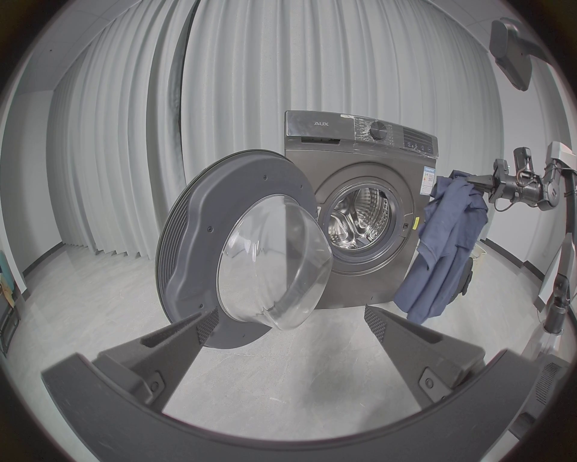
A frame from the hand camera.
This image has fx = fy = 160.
is the point at [357, 113] behind the point at [250, 263] depth-wise
(Y/N)
Y.
Is the point at [150, 201] farther from the camera than the point at [211, 295], or is it the other way around?
point at [150, 201]
Estimate the distance between the camera and the point at [206, 357]. Answer in cm.
47.6
Please compare the point at [377, 163] and the point at [322, 107] and say which is nearer to the camera.
point at [377, 163]
What is the true 3D distance from the point at [357, 113] to the point at [150, 201]? Answer in cm.
149.1
